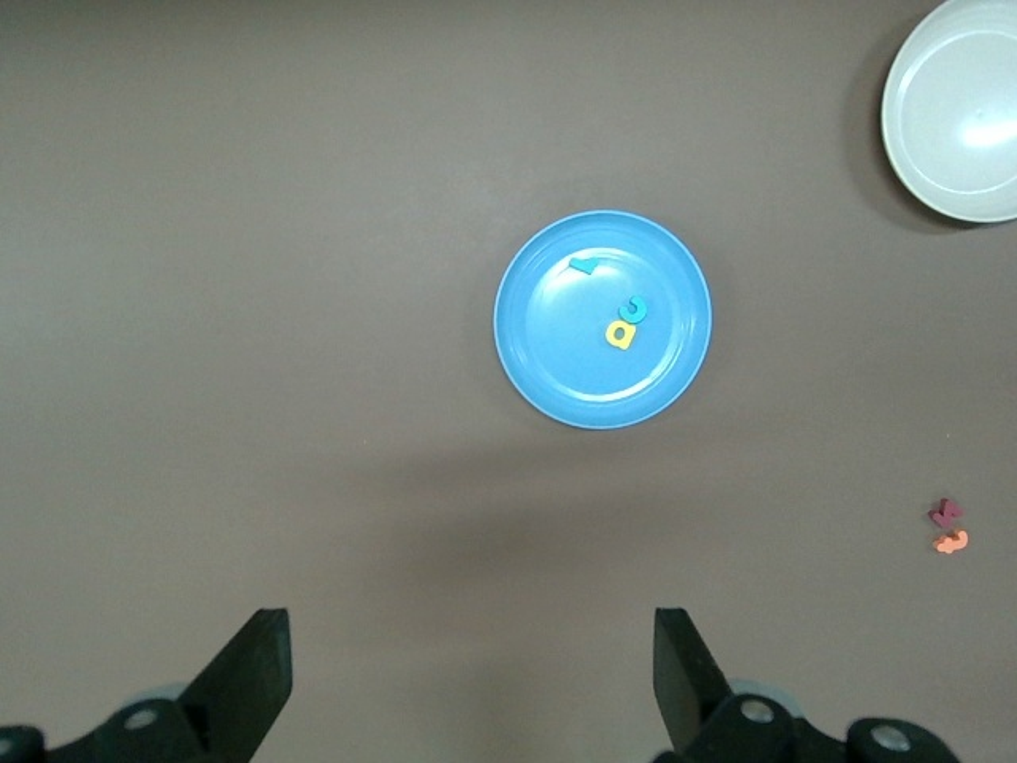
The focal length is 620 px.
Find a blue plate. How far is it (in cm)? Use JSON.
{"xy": [601, 305], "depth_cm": 57.3}
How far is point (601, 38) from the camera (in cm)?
54.8
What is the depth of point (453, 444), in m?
0.59
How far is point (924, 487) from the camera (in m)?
0.60
